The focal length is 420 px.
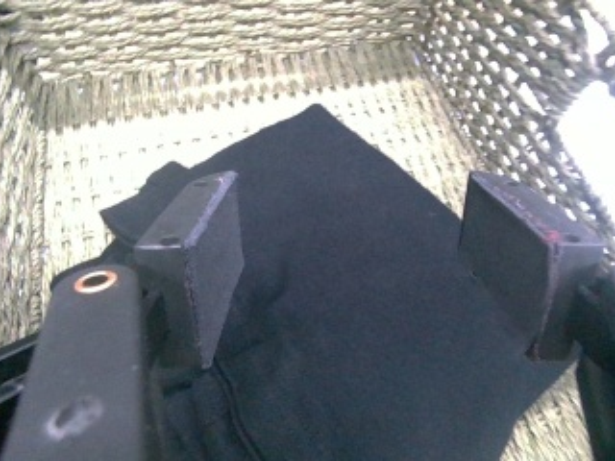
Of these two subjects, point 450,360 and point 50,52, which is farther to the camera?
point 50,52

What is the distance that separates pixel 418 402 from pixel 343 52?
0.767ft

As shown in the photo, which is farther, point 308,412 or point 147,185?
point 147,185

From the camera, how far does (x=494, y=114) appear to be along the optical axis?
22.3cm

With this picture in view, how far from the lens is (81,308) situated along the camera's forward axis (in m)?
0.067

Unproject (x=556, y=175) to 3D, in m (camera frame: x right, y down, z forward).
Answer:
(0.116, -0.026, 0.188)

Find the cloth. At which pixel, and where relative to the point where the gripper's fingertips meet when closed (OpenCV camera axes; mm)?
(356,289), offset (11, 30, 75)

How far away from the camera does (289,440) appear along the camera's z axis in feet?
0.510

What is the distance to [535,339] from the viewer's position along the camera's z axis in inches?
3.19

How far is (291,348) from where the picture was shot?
6.76 inches

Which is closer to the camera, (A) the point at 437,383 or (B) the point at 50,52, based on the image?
(A) the point at 437,383

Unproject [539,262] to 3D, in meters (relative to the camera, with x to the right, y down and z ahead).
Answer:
(0.045, 0.006, 0.079)

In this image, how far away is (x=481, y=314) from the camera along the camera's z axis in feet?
0.573

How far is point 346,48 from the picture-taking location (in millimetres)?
293

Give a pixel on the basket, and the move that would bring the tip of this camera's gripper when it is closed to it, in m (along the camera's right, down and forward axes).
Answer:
[500, 66], offset (0.088, -0.080, 0.101)

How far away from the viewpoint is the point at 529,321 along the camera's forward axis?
0.083 meters

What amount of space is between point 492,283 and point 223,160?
151 millimetres

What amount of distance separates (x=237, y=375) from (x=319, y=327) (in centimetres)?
3.8

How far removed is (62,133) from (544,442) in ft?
1.004
